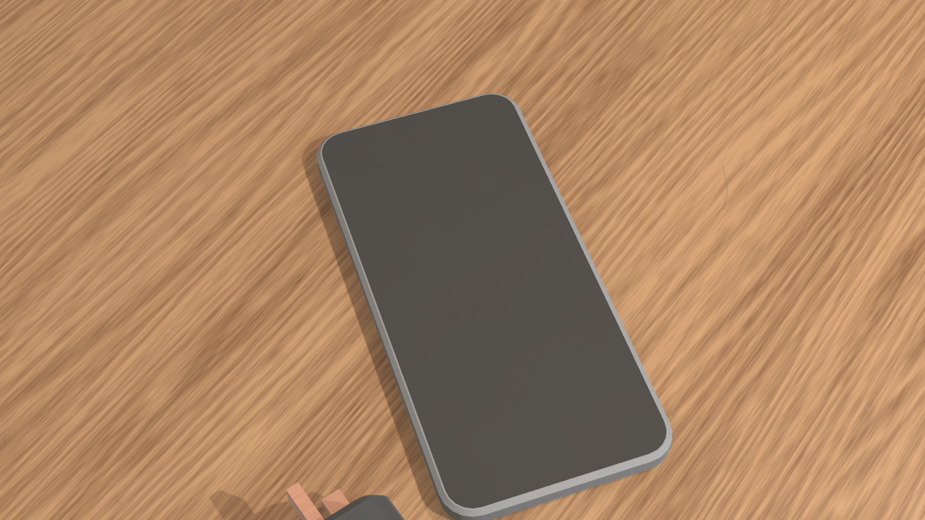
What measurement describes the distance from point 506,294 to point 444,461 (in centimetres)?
6.3

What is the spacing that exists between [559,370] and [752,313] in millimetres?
71

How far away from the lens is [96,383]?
18.31 inches

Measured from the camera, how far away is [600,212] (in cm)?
50.2

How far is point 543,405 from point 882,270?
12.9 cm

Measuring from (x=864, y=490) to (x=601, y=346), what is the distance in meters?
0.09

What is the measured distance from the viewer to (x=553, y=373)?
0.46 meters

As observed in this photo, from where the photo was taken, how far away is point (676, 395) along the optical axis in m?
0.46

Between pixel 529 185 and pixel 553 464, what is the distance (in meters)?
0.11

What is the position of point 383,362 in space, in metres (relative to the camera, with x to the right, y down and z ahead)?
(-0.025, 0.033, 0.469)

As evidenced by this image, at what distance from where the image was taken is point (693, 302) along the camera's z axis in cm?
48.1

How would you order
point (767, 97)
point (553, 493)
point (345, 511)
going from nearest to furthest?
point (345, 511)
point (553, 493)
point (767, 97)

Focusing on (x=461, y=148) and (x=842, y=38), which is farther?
(x=842, y=38)

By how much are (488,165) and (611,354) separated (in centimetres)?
8.6

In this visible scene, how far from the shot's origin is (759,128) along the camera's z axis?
52.3 cm

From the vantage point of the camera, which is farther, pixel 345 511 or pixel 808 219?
pixel 808 219

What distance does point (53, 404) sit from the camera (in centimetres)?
46.1

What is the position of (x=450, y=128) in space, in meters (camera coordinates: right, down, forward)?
(-0.004, -0.047, 0.513)

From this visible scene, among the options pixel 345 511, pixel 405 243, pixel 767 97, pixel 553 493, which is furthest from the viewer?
pixel 767 97

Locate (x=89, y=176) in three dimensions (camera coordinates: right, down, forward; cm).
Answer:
(-13.1, -2.9, 51.2)

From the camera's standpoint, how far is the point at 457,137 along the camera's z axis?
51.1cm

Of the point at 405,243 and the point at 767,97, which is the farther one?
the point at 767,97

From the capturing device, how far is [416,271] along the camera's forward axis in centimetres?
47.9
